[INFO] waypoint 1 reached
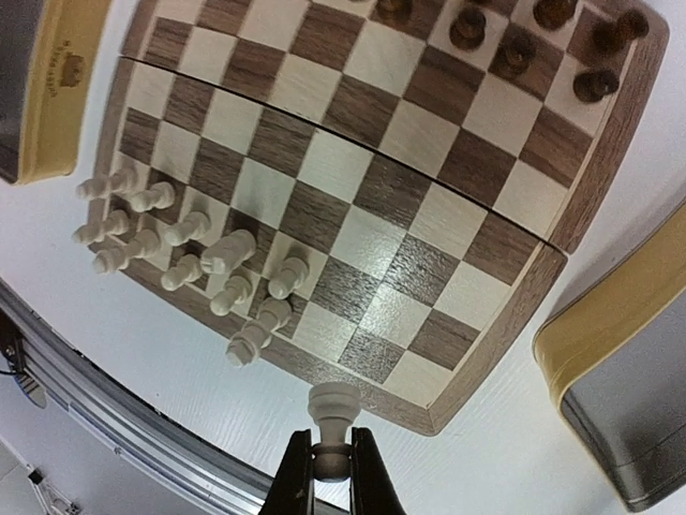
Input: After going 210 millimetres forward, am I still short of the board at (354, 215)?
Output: no
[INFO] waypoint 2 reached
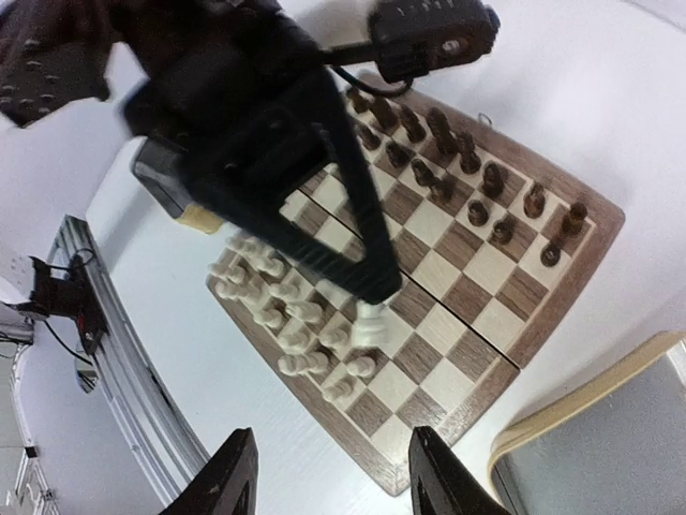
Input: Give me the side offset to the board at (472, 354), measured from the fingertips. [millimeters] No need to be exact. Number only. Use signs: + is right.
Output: 103
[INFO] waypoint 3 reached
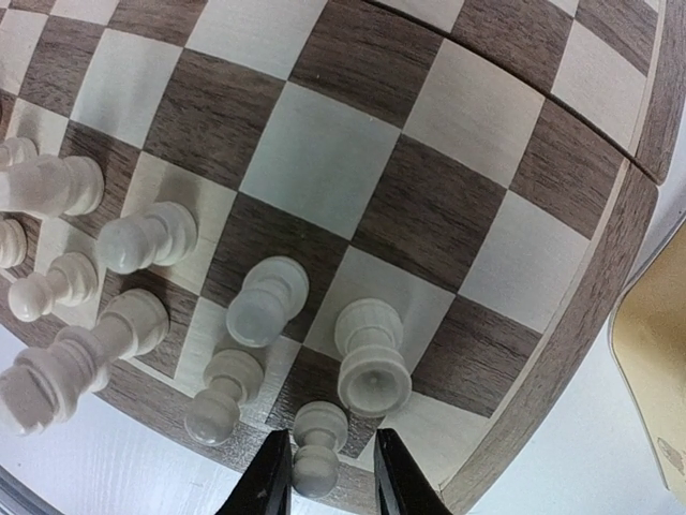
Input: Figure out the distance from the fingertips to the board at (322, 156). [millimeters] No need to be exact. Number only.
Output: 77
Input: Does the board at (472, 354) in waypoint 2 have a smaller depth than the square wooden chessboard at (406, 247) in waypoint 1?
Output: no
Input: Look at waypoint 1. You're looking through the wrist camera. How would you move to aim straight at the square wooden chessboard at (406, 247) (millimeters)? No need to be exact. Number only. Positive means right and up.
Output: (37, 12)
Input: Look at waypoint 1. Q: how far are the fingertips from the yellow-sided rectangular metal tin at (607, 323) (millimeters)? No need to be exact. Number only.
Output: 156
